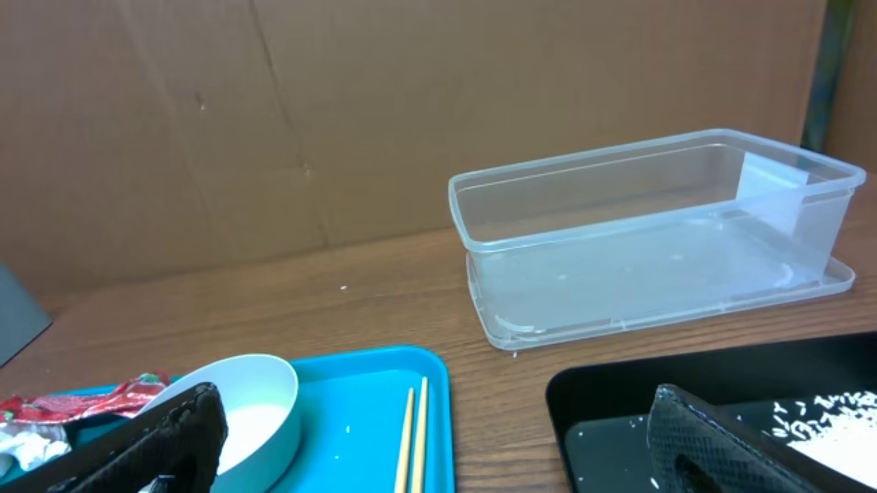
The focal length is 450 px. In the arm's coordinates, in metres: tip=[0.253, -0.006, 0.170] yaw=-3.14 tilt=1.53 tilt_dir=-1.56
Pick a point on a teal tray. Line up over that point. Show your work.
Teal tray: pixel (358, 382)
Spot straight below the gripper: below the image
Gap right in the image ≈ -0.099 m
Gap up in the image ≈ 0.211 m
Image right, in the arm's axes = (cos(yaw), sin(yaw)) = (cos(-3.14), sin(-3.14)) = (-1.000, -0.002)
Image up, in the arm's axes = (-sin(yaw), cos(yaw)) = (0.002, -1.000)
Move = gap right × image right + gap up × image up = -0.099 × (-1.000, -0.002) + 0.211 × (0.002, -1.000) = (0.099, -0.211) m
New position = tip + move = (0.253, -0.006) + (0.099, -0.211) = (0.352, -0.217) m
Distance to move = √(0.099² + (-0.211)²) = 0.233 m
Lined up to begin with (within 0.02 m)? 0.233 ≥ 0.02, so no
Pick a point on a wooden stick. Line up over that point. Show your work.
Wooden stick: pixel (409, 406)
Spot straight below the gripper: below the image
Gap right in the image ≈ -0.052 m
Gap up in the image ≈ 0.174 m
Image right, in the arm's axes = (cos(yaw), sin(yaw)) = (cos(-3.14), sin(-3.14)) = (-1.000, -0.002)
Image up, in the arm's axes = (-sin(yaw), cos(yaw)) = (0.002, -1.000)
Move = gap right × image right + gap up × image up = -0.052 × (-1.000, -0.002) + 0.174 × (0.002, -1.000) = (0.052, -0.174) m
New position = tip + move = (0.253, -0.006) + (0.052, -0.174) = (0.305, -0.180) m
Distance to move = √(0.052² + (-0.174)²) = 0.182 m
Lined up to begin with (within 0.02 m)? 0.182 ≥ 0.02, so no
